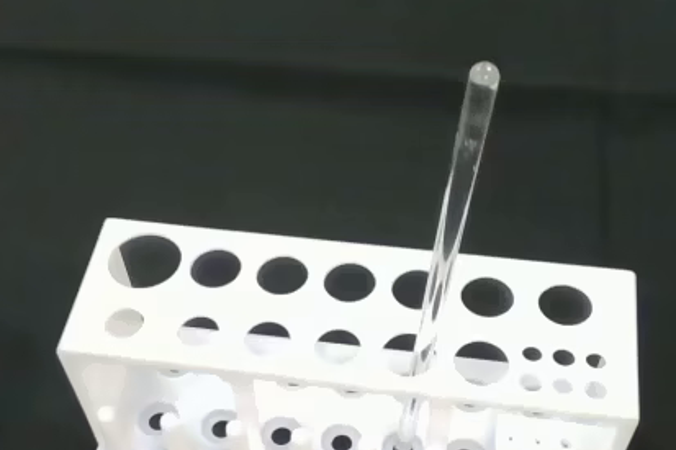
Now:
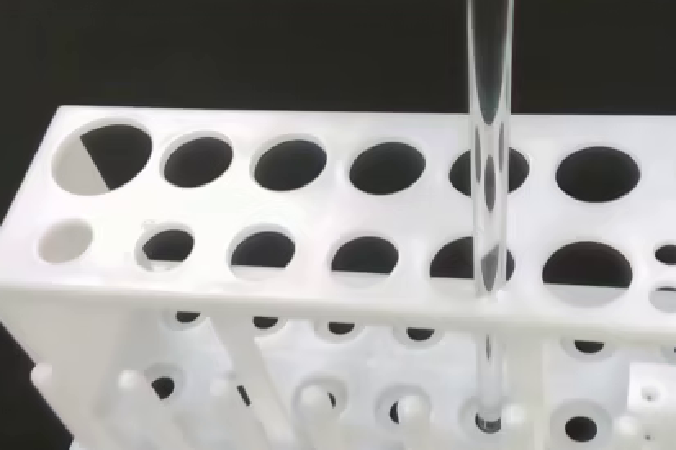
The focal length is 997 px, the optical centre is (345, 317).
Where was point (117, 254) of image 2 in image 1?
[162, 334]
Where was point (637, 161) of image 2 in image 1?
[512, 289]
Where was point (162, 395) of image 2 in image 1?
[159, 426]
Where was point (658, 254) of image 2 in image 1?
[524, 353]
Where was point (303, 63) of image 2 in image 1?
[255, 167]
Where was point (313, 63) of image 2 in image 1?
[262, 168]
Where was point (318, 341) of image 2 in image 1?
[278, 389]
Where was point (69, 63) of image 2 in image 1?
[60, 150]
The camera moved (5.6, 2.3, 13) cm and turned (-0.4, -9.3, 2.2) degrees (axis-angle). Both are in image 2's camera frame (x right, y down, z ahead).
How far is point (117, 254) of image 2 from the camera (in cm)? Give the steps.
Match in image 1: (162, 334)
Lens distortion: small
Corrected for the turn = (162, 334) rotated by (0.4, 9.3, -2.2) degrees = (326, 331)
Disparity in x = 326 − 117 = 209 px
Pixels from centre = 326 − 345 = -19 px
Depth = (focal length × move right − pixels from centre × move ahead) ÷ disparity = (997 × 5.6 − (-19) × 13) ÷ 209 = (5583.2 − (-247)) ÷ 209 = 5830.2 ÷ 209 = 27.9 cm
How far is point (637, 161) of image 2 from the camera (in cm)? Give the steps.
Match in image 1: (512, 289)
Lens distortion: small
Corrected for the turn = (512, 289) rotated by (0.4, 9.3, -2.2) degrees = (683, 271)
Disparity in y = 271 − 161 = 110 px
Pixels from centre = 271 − 317 = -46 px
Depth = (focal length × move down − pixels from centre × move ahead) ÷ disparity = (997 × 2.3 − (-46) × 13) ÷ 110 = (2293.1 − (-598)) ÷ 110 = 2891.1 ÷ 110 = 26.3 cm
